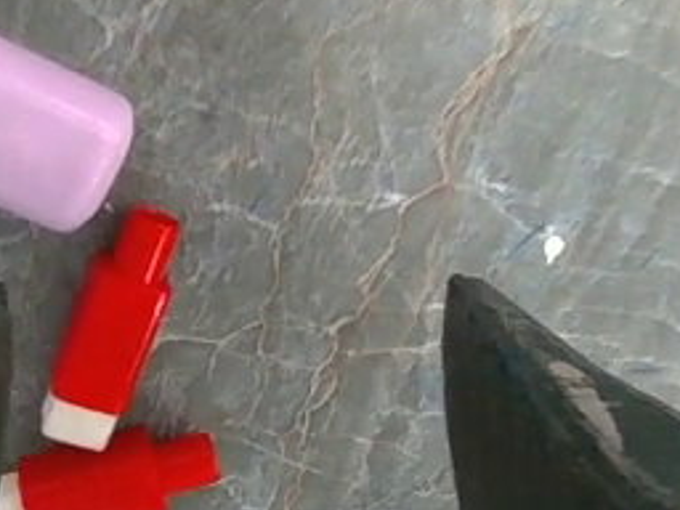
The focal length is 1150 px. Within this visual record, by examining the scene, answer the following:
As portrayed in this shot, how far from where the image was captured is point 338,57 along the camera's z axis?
0.632 feet

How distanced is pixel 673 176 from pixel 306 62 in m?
0.07

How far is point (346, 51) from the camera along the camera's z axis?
0.632ft

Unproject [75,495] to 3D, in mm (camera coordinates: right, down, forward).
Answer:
(-45, 40, 194)

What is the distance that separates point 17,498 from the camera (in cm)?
19.3

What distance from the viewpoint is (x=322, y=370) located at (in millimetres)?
211

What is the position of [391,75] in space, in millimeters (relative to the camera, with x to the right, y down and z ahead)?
(8, -31, 196)

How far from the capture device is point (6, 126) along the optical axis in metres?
0.16

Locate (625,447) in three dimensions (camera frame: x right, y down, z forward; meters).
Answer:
(0.022, 0.015, 0.094)

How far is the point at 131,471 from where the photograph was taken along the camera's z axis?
0.20m

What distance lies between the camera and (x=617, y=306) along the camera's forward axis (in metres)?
0.22

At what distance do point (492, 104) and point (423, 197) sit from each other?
2.0 centimetres

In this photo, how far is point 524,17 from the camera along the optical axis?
0.20 meters

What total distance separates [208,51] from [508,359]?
0.303ft

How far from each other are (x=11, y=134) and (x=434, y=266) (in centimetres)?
8.2

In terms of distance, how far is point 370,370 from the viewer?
213 mm
